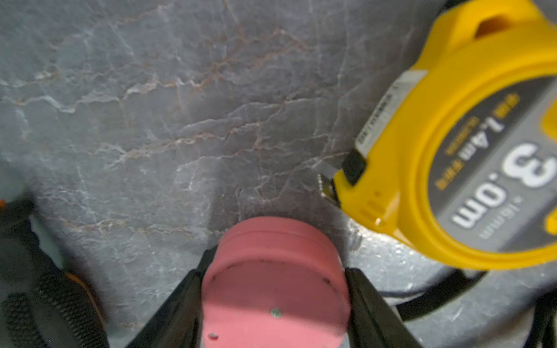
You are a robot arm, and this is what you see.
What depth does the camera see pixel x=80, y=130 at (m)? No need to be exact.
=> That's 0.09m.
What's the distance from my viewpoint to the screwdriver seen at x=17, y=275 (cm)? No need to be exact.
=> Estimated at 9cm.
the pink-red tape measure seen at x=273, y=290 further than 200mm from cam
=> no
